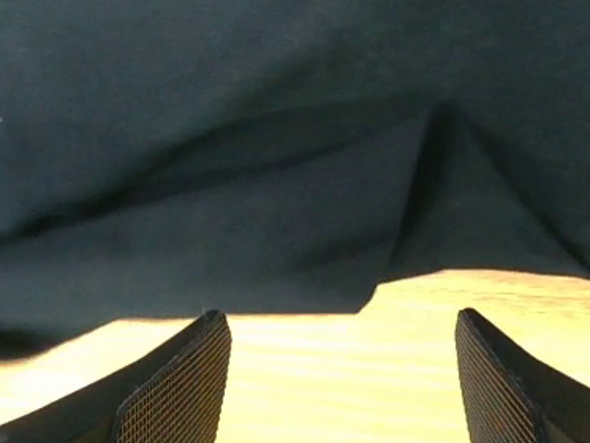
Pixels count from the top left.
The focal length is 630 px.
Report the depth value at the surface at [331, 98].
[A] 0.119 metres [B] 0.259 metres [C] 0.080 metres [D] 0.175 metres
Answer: [D]
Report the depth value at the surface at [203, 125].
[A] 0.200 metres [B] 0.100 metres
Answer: [A]
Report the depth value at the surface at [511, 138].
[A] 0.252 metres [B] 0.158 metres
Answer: [B]
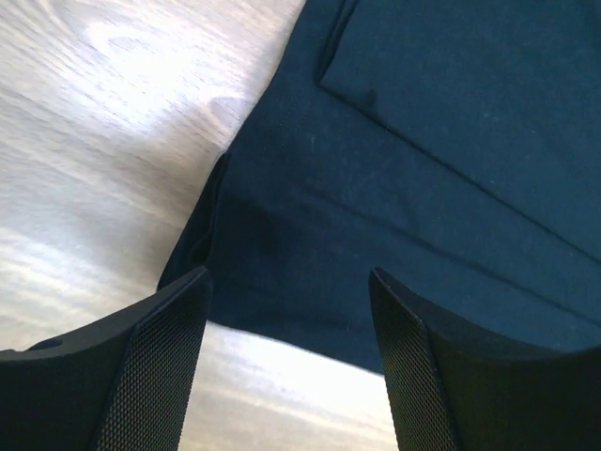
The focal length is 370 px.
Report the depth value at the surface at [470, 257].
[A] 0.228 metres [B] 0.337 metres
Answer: [A]
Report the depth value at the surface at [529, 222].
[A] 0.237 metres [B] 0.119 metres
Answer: [A]
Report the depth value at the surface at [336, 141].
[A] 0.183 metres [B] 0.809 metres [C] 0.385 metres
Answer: [A]
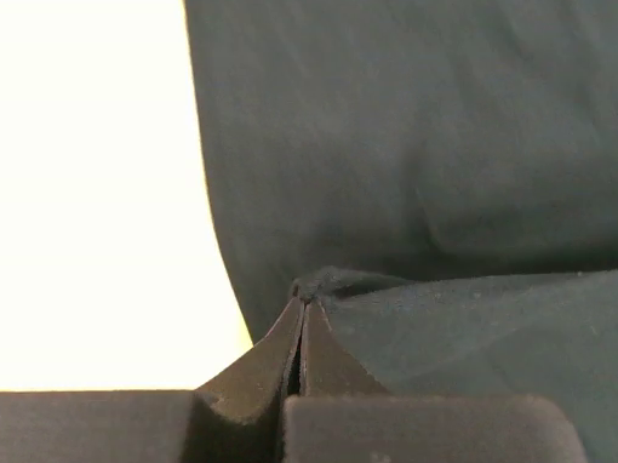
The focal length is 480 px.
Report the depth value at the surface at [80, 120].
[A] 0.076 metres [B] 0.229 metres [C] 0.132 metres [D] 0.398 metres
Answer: [B]
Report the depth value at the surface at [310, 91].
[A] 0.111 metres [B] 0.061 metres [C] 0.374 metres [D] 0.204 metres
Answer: [D]
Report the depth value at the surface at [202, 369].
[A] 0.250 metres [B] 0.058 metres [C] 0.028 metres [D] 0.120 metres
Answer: [A]
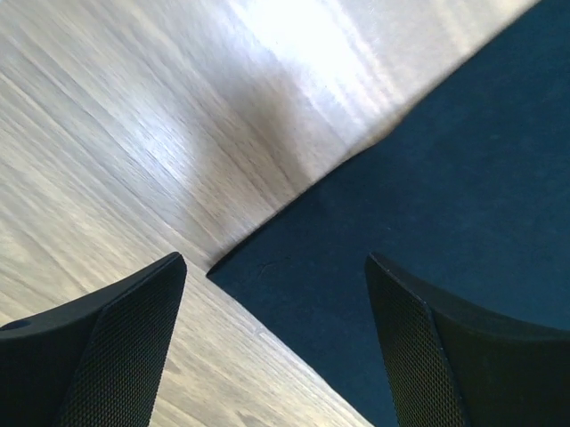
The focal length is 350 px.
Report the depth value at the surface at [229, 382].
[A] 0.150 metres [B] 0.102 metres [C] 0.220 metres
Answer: [C]
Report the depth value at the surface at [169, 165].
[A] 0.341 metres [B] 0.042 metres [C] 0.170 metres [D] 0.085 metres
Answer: [C]
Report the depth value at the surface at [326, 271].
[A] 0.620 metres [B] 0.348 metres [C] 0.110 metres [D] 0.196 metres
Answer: [D]
